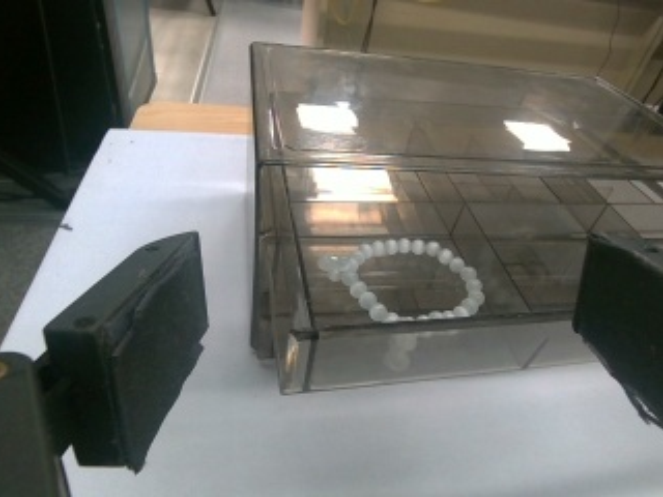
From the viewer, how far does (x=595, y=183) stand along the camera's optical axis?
0.648 ft

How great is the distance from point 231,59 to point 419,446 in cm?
238.0

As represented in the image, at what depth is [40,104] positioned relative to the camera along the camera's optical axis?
1.209m

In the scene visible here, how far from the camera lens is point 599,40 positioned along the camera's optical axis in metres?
1.435

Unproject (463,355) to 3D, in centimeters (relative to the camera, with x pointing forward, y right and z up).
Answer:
(13.0, 3.8, -3.1)

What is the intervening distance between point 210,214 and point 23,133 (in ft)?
4.128

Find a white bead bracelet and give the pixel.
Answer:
(402,280)

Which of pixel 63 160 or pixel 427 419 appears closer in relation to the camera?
pixel 427 419

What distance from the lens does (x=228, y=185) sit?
32.7 cm

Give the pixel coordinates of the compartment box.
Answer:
(485, 208)

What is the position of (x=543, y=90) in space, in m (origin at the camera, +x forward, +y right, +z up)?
(0.260, 0.125, 0.094)

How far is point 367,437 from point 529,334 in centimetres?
9.4

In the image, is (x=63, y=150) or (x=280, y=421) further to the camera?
(x=63, y=150)

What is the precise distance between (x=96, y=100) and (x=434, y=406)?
1358 millimetres

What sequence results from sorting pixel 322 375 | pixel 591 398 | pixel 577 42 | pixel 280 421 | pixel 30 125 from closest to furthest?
pixel 322 375, pixel 280 421, pixel 591 398, pixel 30 125, pixel 577 42

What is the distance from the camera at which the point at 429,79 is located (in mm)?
245

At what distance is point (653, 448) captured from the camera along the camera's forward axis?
205 millimetres

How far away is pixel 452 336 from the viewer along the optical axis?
0.398 ft

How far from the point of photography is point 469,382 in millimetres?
220
